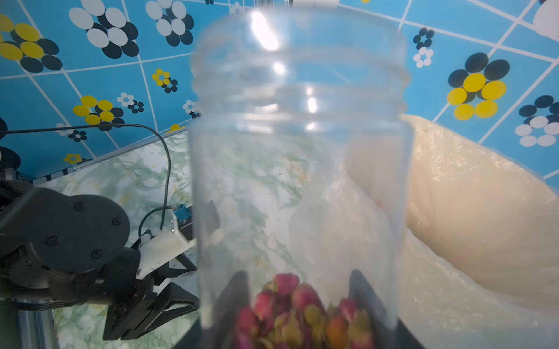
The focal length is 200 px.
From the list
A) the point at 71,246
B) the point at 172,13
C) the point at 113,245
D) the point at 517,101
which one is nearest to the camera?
the point at 71,246

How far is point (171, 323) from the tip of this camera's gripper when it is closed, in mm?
344

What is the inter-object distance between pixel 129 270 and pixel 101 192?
0.34m

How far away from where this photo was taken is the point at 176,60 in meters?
0.56

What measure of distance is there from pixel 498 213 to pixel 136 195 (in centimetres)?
65.9

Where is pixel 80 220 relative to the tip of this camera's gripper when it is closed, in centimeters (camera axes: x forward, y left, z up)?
(6.8, 17.7, 1.2)

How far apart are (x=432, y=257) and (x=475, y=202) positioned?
19.8 centimetres

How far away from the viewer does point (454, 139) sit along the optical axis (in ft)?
0.92

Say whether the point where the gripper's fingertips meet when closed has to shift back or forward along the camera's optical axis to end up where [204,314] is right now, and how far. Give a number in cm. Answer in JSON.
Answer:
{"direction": "back", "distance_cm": 4.2}

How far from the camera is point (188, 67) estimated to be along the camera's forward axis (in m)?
0.59

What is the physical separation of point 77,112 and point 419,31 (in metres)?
0.81

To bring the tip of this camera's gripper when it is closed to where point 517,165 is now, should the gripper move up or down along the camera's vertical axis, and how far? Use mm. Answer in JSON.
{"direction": "up", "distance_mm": 56}

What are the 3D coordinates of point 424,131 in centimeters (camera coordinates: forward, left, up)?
(29.7, -20.4, 5.5)

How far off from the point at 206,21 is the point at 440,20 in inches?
22.76

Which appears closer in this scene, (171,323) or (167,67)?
(171,323)

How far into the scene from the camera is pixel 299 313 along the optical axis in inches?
2.66

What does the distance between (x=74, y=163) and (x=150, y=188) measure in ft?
0.85

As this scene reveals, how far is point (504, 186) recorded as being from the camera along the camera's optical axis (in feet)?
0.83

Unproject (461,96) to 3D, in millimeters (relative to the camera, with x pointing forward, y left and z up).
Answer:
(405, -356, 145)

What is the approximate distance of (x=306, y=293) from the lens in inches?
2.68

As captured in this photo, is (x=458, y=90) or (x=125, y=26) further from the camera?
(x=125, y=26)

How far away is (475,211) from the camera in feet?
0.91

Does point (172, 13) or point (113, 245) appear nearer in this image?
point (113, 245)

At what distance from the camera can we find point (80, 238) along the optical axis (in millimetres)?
159

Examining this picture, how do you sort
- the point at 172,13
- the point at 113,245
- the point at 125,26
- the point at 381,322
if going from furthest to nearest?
1. the point at 172,13
2. the point at 125,26
3. the point at 113,245
4. the point at 381,322

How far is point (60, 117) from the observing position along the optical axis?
46.0cm

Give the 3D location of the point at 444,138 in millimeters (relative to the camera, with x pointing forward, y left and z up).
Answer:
(285, -225, 44)
